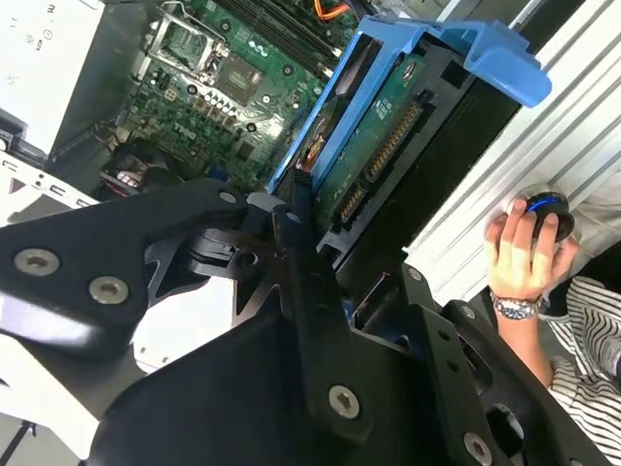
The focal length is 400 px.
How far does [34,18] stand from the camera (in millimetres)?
263

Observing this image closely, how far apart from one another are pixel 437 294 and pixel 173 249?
1.850ft

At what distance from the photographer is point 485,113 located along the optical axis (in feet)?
0.345

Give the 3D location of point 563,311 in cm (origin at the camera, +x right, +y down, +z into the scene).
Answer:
(54.2, 16.8, 84.2)

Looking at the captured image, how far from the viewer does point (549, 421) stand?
0.281 feet

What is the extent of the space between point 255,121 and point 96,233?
0.389 metres

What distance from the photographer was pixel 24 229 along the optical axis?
69 millimetres

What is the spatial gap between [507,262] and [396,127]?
466 millimetres

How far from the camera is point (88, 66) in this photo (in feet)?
0.948

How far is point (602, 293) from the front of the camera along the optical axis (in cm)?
71.2

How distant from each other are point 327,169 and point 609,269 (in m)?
0.855

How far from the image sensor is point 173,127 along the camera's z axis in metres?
0.445

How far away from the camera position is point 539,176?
0.506 meters

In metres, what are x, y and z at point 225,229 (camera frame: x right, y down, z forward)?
(-0.023, -0.001, 0.107)

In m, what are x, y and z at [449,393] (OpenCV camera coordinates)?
(0.027, 0.031, 0.076)

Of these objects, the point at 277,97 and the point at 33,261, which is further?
the point at 277,97

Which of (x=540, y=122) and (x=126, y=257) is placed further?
(x=540, y=122)

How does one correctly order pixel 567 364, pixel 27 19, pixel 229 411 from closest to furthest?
pixel 229 411 < pixel 27 19 < pixel 567 364

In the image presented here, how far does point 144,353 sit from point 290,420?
683mm

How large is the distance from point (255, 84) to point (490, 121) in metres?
0.359

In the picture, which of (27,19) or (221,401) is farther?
(27,19)

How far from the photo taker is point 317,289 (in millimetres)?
87

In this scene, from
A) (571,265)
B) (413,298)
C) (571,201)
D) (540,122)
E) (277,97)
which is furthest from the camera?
(571,265)
